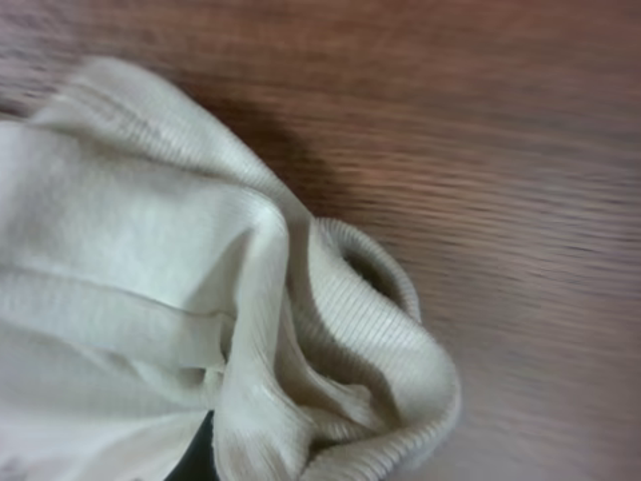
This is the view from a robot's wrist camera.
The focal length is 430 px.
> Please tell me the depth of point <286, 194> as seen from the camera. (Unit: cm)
Around 10.2 centimetres.
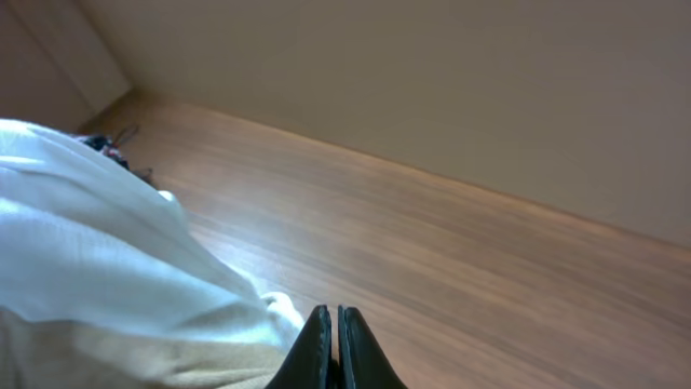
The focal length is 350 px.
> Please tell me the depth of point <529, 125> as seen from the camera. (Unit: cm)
Around 43.0 centimetres.
